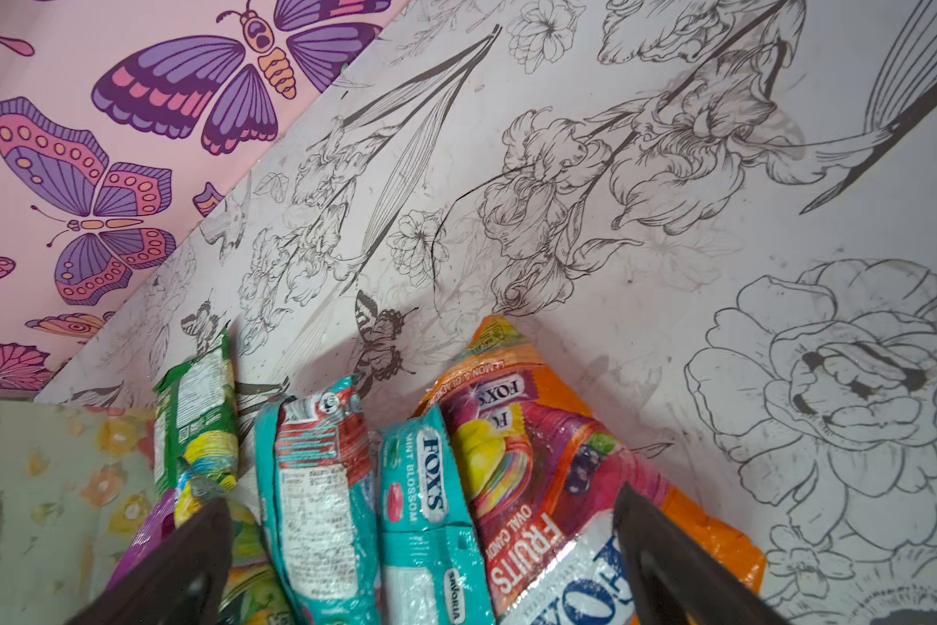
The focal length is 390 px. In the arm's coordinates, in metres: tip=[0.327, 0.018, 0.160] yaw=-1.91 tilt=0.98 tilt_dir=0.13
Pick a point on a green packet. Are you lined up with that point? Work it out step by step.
Green packet: pixel (434, 566)
Spot straight below the gripper: (550, 488)
Gap right in the picture ≈ -0.059 m
Gap up in the picture ≈ -0.035 m
Picture right, in the arm's axes = (cos(yaw), sin(yaw)) = (cos(-1.91), sin(-1.91)) = (-0.333, -0.943)
Picture up, in the arm's axes = (-sin(yaw), cos(yaw)) = (0.943, -0.333)
Move = gap right * picture right + gap up * picture up = -0.059 * (-0.333, -0.943) + (-0.035) * (0.943, -0.333) = (-0.013, 0.067) m
Target = tip + move = (0.327, 0.018) + (-0.013, 0.067) = (0.314, 0.085) m
Distance to move = sqrt((-0.013)^2 + 0.067^2) = 0.068 m
Lined up (within 0.02 m)? 0.068 >= 0.02, so no
